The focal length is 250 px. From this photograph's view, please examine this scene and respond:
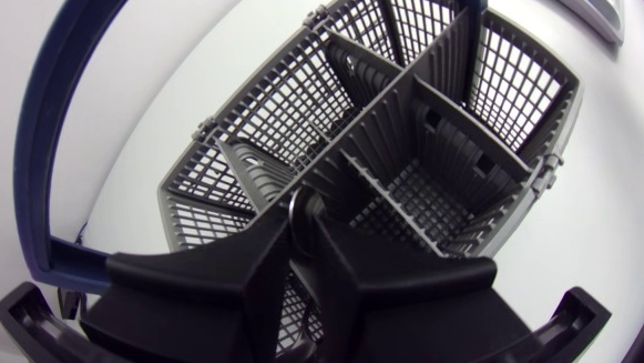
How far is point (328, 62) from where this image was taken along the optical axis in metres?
0.157

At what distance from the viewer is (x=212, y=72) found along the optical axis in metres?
0.360

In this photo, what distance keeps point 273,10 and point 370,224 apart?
0.370 metres

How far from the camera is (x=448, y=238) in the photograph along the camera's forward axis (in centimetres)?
17.5

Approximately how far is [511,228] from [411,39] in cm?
15.0

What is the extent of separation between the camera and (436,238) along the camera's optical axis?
0.179 metres

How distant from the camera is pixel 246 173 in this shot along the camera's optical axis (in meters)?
0.141

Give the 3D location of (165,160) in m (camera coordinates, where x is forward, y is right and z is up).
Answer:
(0.351, -0.253, 0.030)

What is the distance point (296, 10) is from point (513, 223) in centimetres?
38.6

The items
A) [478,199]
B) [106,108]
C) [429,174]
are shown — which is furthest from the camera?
[106,108]

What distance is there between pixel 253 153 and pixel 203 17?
447 mm

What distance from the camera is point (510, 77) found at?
17.9 cm

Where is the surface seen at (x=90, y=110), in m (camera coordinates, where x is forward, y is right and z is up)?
(0.350, -0.495, 0.139)

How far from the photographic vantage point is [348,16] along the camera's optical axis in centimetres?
13.5

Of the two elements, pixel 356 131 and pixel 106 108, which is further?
pixel 106 108

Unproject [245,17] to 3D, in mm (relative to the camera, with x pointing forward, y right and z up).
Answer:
(373, -136, 299)

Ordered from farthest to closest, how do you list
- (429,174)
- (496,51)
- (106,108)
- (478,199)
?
(106,108) > (429,174) > (478,199) > (496,51)

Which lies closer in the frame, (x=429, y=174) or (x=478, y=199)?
(x=478, y=199)

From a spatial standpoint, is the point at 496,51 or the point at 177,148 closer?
the point at 496,51

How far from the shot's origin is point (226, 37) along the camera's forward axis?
376 mm

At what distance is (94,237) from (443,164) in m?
0.732

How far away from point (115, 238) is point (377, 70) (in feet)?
1.787

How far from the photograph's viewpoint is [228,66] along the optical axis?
0.346 m
